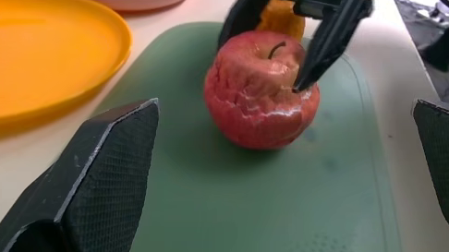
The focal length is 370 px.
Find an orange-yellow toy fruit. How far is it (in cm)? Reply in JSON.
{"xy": [284, 16], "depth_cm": 30.2}
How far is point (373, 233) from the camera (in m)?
0.207
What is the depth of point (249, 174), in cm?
23.0
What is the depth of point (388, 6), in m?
0.518
